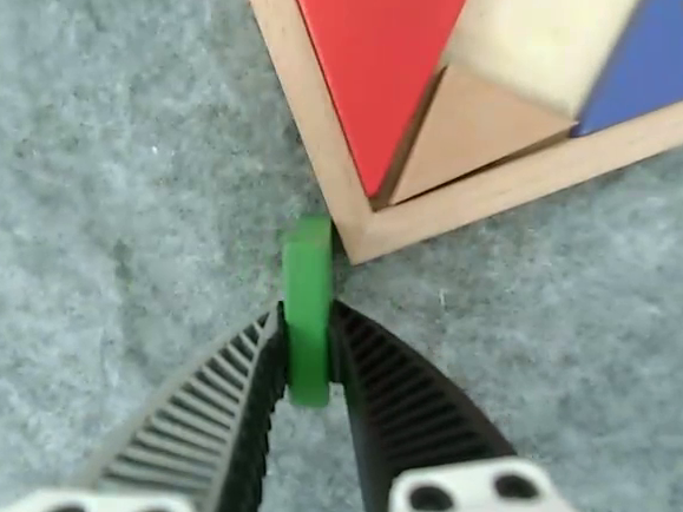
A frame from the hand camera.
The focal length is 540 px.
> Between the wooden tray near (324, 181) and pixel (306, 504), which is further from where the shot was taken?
In terms of distance to the camera, between pixel (306, 504) and the wooden tray near (324, 181) the larger belongs to pixel (306, 504).
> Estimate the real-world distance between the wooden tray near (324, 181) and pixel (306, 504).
The estimated distance from pixel (306, 504) to the wooden tray near (324, 181) is 9.8 centimeters.
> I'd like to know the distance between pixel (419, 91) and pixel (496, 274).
The real-world distance between pixel (419, 91) and pixel (496, 274) is approximately 5.2 centimeters.
